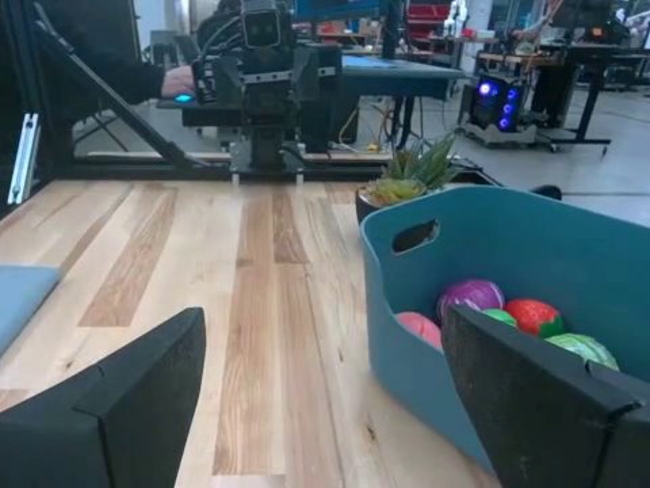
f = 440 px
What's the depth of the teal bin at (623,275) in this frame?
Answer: Approximately 0.324 meters.
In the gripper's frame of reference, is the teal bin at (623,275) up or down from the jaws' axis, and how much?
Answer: 0.079 meters down.
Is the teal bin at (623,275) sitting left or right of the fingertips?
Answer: Right.
